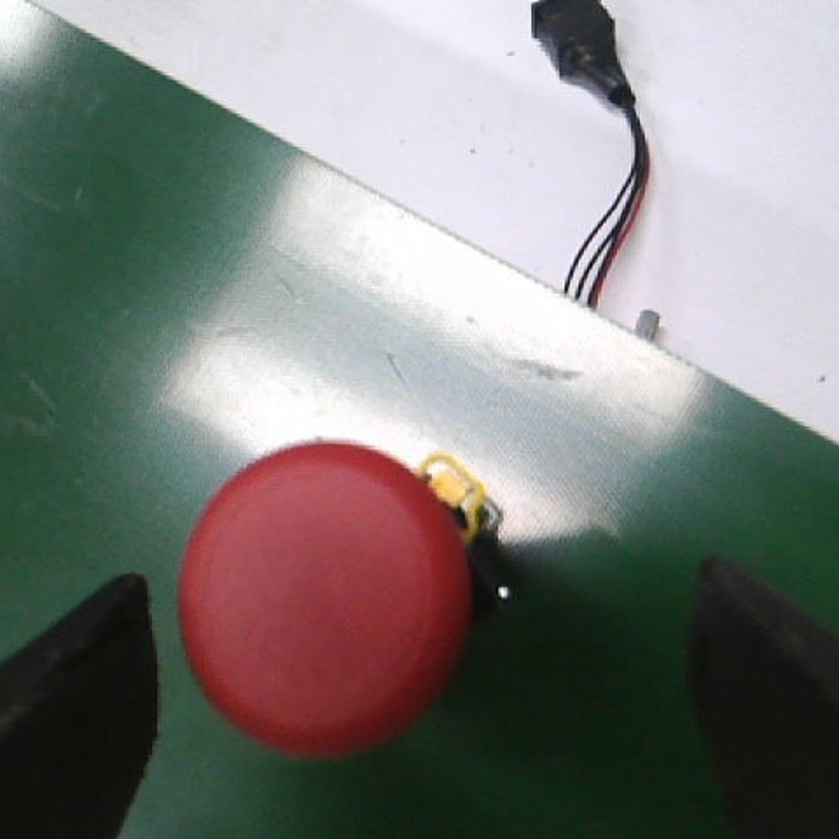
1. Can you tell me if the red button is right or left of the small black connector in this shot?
left
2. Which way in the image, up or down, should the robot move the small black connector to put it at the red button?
down
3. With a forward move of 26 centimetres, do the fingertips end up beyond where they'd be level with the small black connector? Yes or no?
yes
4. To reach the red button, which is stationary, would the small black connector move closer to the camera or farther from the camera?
closer
